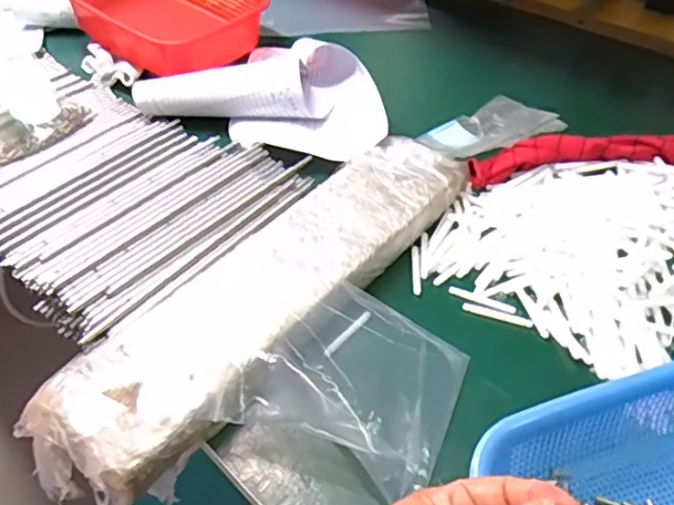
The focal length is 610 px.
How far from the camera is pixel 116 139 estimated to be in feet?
2.438

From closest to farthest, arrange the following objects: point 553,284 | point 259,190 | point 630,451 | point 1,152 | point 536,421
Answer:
point 536,421 → point 630,451 → point 553,284 → point 259,190 → point 1,152

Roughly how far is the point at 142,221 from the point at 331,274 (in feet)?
0.672

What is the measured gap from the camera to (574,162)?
0.670 m

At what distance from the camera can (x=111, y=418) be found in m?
0.431

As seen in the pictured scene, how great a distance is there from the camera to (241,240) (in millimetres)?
564

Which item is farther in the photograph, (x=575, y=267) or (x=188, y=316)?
(x=575, y=267)

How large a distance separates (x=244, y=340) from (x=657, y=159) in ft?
1.564

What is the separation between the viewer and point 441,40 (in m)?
0.949

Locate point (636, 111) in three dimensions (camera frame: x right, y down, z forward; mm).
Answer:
(395, -186, 826)

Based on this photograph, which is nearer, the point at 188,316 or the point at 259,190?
the point at 188,316

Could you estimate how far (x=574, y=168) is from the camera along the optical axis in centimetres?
66.7

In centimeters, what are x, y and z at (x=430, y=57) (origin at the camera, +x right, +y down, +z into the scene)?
(14.1, -29.5, 93.4)

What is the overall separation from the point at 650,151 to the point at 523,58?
0.314m

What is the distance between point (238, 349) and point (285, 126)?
0.350 metres

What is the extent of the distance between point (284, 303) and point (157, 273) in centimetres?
12.4

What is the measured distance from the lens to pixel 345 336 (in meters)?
0.517

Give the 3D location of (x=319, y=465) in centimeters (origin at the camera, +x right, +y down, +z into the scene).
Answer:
(-1.3, 15.6, 44.7)

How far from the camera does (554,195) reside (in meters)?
0.634

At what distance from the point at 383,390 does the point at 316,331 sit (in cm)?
7.5

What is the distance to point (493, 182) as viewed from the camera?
658 mm

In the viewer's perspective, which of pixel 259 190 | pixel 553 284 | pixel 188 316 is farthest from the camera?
pixel 259 190

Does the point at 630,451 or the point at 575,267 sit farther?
the point at 575,267
